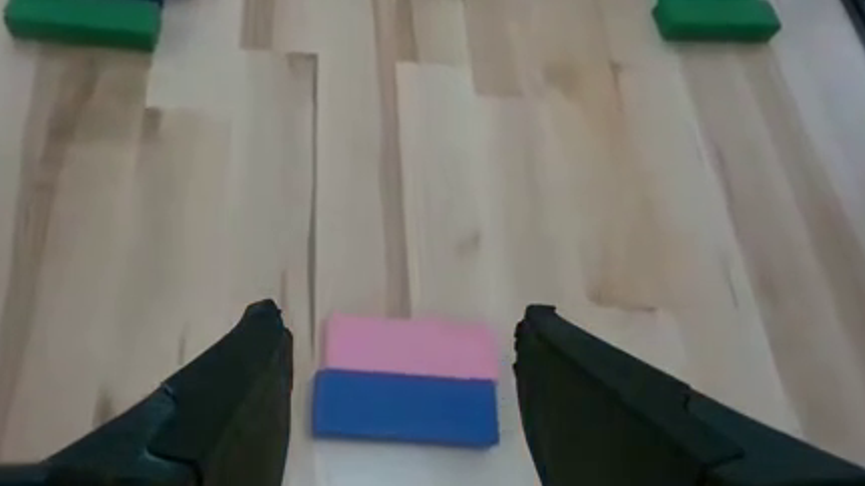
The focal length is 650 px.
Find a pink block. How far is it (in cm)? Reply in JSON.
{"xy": [424, 346], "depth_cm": 27.4}
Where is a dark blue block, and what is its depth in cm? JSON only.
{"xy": [418, 410], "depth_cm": 26.0}
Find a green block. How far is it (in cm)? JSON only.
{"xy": [53, 15], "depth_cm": 33.0}
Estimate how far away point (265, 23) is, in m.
0.365
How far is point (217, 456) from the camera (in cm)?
6.4
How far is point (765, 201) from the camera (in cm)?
35.2
